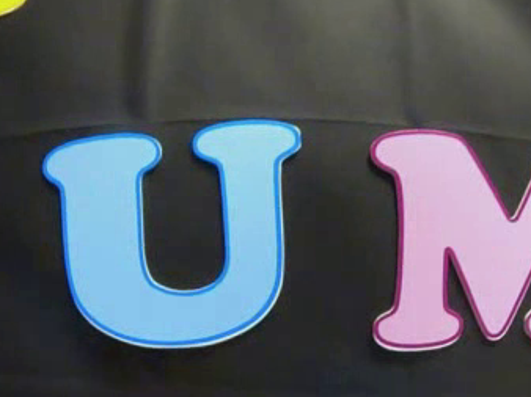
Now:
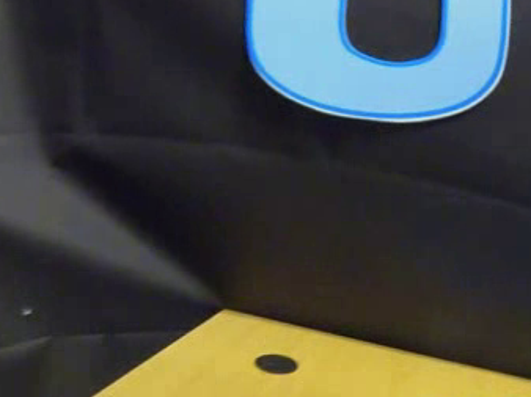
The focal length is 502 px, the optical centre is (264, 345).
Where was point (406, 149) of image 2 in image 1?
[217, 363]
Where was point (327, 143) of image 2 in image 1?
[152, 367]
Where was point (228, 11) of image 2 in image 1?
[50, 253]
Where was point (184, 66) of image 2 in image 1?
[23, 306]
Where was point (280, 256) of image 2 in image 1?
out of view
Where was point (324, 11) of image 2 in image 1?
[127, 247]
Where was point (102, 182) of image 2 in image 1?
out of view
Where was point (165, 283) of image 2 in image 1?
out of view
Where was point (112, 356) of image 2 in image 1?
out of view
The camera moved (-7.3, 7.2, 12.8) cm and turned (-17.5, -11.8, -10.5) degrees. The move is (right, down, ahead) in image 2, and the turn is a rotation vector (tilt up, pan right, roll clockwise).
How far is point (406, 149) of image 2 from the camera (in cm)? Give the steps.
In image 1: (217, 363)
Lens distortion: too large to triangulate
Depth by eye ≈ 49.4 cm
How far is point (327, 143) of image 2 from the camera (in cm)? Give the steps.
In image 1: (152, 367)
Lens distortion: too large to triangulate
Depth by eye ≈ 52.1 cm
